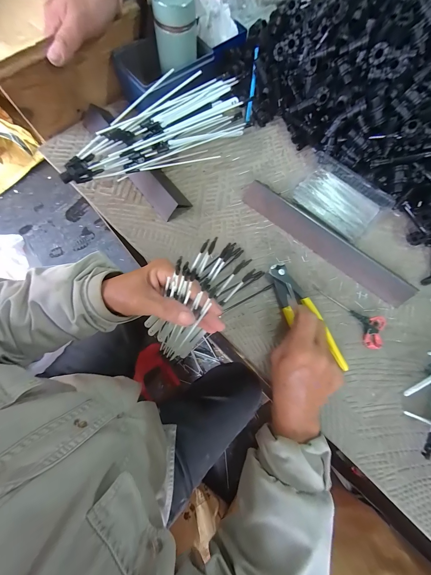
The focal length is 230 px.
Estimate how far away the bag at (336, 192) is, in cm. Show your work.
Endpoints: (315, 153), (393, 206)
True size ~ 15.1 cm
Size in pixels = sqrt((393 - 315)**2 + (206 - 153)**2) = 94 px
Distance from the camera = focal length * true size / size in pixels = 230 * 15.1 / 94 = 36.9 cm
